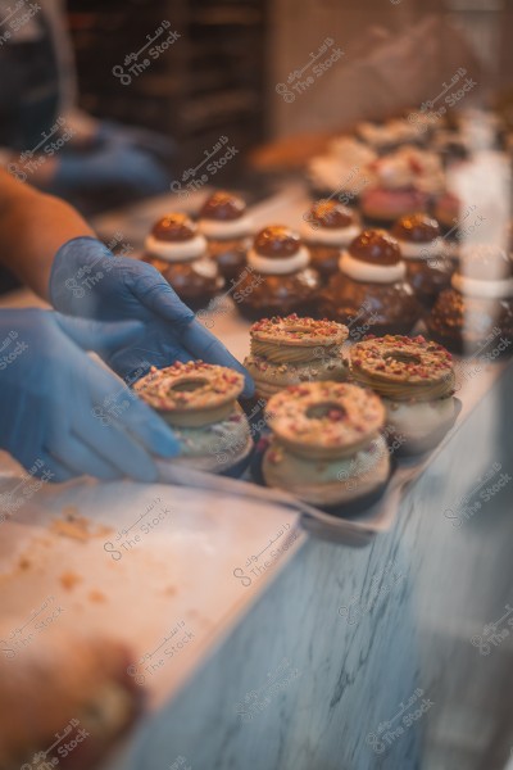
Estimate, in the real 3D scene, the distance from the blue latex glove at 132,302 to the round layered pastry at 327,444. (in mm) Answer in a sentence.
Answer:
In the real scene, the blue latex glove at 132,302 and the round layered pastry at 327,444 are separated by 149 mm, point to point.
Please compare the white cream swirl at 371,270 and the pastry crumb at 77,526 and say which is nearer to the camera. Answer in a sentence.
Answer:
Of the white cream swirl at 371,270 and the pastry crumb at 77,526, the one in front from the camera's view is the pastry crumb.
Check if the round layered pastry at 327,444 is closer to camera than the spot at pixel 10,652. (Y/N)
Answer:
N.
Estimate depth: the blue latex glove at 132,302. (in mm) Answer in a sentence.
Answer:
The range from the camera to the blue latex glove at 132,302 is 761 mm.
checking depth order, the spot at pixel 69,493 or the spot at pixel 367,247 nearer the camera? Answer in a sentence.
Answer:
Comparing the spot at pixel 69,493 with the spot at pixel 367,247, the nearer to the camera is the spot at pixel 69,493.
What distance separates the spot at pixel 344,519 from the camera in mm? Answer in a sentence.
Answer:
The spot at pixel 344,519 has a depth from the camera of 748 mm.
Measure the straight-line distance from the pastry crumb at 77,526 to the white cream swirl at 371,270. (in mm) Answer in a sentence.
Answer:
The straight-line distance between the pastry crumb at 77,526 and the white cream swirl at 371,270 is 416 mm.
